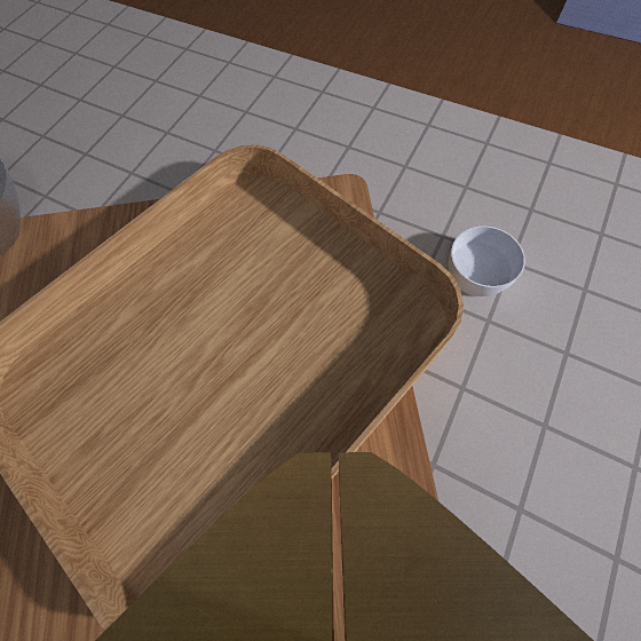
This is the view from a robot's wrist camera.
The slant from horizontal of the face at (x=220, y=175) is 90°.
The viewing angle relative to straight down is 23°.
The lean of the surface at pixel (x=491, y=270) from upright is 90°.
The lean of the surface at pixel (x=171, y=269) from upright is 90°.
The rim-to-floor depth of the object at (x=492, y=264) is 17 mm.
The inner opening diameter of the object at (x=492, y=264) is 49 mm.
